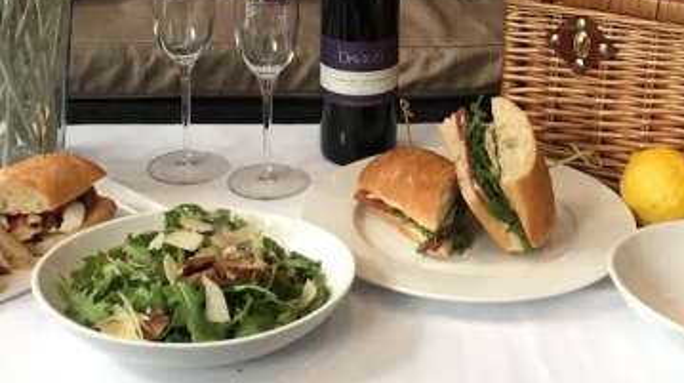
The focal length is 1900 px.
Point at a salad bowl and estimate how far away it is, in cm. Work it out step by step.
Position in the image: (189, 349)
Edges: (37, 296), (349, 284)
Size in pixels = √((349 − 37)² + (296 − 284)²) = 312 px
Actual size ≈ 25.9 cm
Distance from the camera = focal length × actual size ÷ size in pixels = 1900 × 25.9 ÷ 312 = 157.7 cm
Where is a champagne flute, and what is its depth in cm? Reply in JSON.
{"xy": [183, 35], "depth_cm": 180.4}
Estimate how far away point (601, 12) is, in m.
1.862
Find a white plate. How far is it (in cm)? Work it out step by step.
Position in the image: (482, 260)
Edges: (303, 210), (627, 233)
Size in pixels = √((627 − 303)² + (233 − 210)²) = 325 px
Actual size ≈ 28.3 cm
Distance from the camera = focal length × actual size ÷ size in pixels = 1900 × 28.3 ÷ 325 = 165.4 cm
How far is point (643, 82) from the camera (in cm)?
185.7
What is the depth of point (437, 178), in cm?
166.3
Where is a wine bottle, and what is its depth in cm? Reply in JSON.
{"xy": [359, 25], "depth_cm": 180.2}
